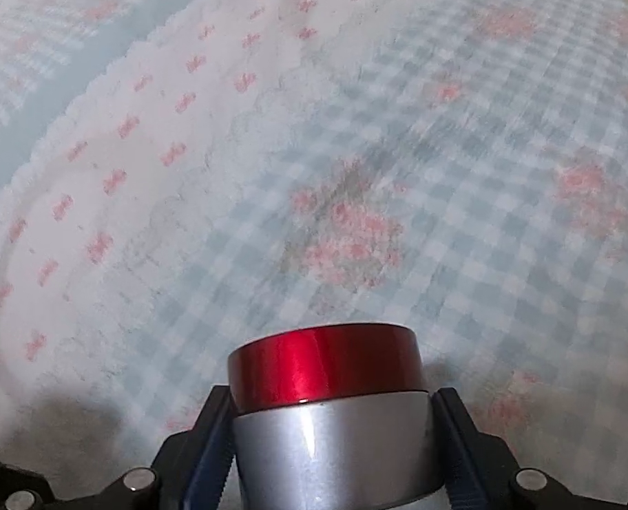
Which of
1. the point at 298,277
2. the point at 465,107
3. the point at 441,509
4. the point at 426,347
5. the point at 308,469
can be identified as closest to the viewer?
the point at 308,469

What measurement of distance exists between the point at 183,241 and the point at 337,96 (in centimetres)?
11.0

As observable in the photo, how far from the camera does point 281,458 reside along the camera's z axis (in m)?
0.08

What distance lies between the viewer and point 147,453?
146 mm

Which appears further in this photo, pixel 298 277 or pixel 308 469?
pixel 298 277

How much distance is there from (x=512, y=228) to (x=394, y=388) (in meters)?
0.11

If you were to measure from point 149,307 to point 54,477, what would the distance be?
9.4 cm

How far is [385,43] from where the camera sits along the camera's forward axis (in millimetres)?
234

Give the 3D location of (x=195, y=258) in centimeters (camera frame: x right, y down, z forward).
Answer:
(-5.2, 0.1, 18.2)

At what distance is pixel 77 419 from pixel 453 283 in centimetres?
17.3

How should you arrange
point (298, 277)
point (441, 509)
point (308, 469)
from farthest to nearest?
point (298, 277) > point (441, 509) > point (308, 469)

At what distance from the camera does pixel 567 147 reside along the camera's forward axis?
0.18 m

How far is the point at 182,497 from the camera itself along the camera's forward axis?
67 mm

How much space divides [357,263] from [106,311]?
117mm

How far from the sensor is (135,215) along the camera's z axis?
199 millimetres

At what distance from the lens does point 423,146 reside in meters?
0.19

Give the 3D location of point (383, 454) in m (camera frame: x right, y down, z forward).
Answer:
(0.015, 0.042, 0.081)

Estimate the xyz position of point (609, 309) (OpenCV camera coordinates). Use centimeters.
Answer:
(12.3, 2.0, 14.3)

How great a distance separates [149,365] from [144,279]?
4.1 centimetres

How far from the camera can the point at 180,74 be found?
24.6 centimetres

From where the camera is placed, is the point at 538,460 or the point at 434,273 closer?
the point at 538,460

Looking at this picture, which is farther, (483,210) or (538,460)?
(483,210)

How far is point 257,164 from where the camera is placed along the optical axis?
0.20m
